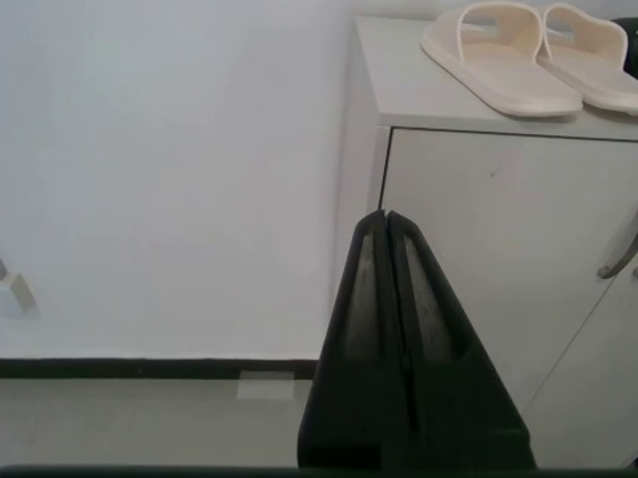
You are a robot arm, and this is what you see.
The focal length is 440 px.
Could you check if the cream slippers at 545,53 is closer to the camera than 12 cm? Return a boolean.

False

Seen from the camera, which is farther off, the spot at pixel 55,85 or the spot at pixel 68,295? Answer in a sentence.

Comparing the spot at pixel 68,295 and the spot at pixel 55,85, the more distant object is the spot at pixel 68,295.

Which is nearer to us in this shot, the spot at pixel 80,307 or the spot at pixel 573,373? Answer in a sentence.

Of the spot at pixel 80,307 and the spot at pixel 573,373, the camera is closer to the spot at pixel 573,373.

camera to the spot at pixel 144,417 distance pls
Use cm. Answer in a sentence.

Seen from the camera, the spot at pixel 144,417 lies at a depth of 73.6 cm.

Okay, the spot at pixel 241,183 versus the spot at pixel 290,287: which one's closer to the camera? Answer in a sentence.

Depth-wise, of the spot at pixel 241,183 and the spot at pixel 290,287, the nearer is the spot at pixel 241,183.

